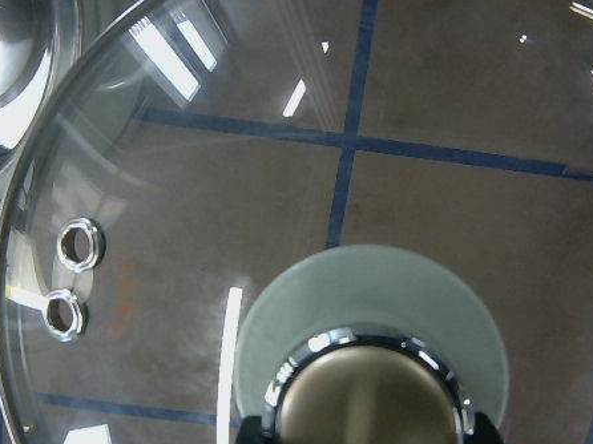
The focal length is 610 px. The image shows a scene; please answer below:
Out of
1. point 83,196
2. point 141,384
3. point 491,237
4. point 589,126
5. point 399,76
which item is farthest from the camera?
point 491,237

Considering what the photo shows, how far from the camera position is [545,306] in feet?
1.50

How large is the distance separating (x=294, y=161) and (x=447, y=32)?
0.12m

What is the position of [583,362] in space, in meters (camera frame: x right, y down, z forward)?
(0.223, 0.109, 0.470)

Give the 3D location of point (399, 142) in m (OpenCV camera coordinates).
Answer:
(0.071, -0.055, 0.423)

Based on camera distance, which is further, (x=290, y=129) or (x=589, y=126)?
(x=589, y=126)

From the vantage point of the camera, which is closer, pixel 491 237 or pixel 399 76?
pixel 399 76

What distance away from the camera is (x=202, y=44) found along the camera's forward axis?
210 millimetres

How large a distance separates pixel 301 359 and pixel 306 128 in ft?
0.79

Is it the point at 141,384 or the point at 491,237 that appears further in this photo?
the point at 491,237

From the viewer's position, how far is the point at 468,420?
0.13m

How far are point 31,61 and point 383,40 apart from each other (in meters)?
0.21

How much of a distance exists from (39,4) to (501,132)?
304 millimetres

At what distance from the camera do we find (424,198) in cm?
43.5

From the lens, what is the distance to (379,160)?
427 mm

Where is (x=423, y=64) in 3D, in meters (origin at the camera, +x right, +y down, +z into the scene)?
(0.078, -0.097, 0.375)

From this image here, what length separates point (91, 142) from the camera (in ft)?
0.69

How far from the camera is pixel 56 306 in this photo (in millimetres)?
215

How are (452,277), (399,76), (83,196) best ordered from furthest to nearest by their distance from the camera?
1. (399,76)
2. (83,196)
3. (452,277)

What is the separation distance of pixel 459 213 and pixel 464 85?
94 mm

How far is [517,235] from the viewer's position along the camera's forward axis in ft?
1.45

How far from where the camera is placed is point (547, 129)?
41.5cm

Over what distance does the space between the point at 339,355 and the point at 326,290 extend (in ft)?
0.07
